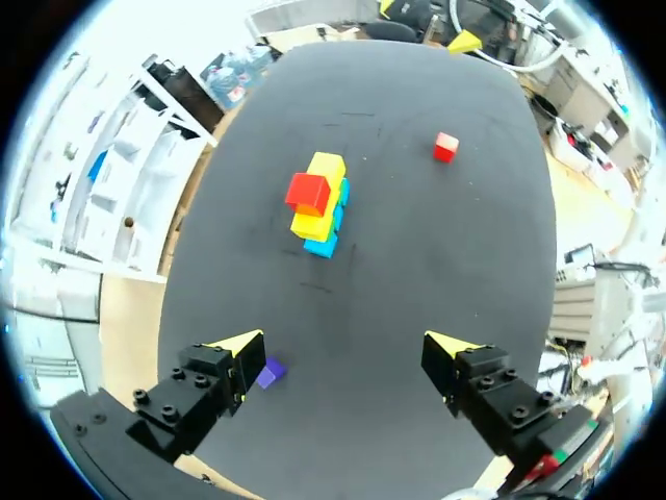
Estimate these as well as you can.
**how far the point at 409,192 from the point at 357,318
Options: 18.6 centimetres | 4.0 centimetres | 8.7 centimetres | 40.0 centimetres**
18.6 centimetres

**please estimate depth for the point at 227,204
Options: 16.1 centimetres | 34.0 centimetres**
34.0 centimetres

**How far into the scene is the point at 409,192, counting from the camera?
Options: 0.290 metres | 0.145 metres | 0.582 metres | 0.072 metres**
0.290 metres

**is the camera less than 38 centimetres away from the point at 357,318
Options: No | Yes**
Yes

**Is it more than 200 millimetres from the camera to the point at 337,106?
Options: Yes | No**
Yes

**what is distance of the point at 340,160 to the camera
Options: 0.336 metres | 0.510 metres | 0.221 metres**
0.221 metres

